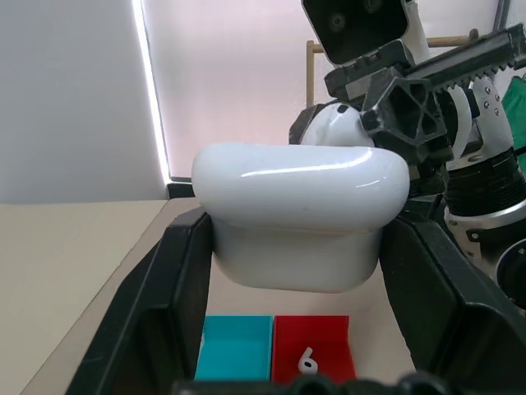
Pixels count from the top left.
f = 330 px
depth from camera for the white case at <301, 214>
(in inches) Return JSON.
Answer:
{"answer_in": 3.1}
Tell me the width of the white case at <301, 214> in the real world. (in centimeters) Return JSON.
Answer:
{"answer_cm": 4.6}
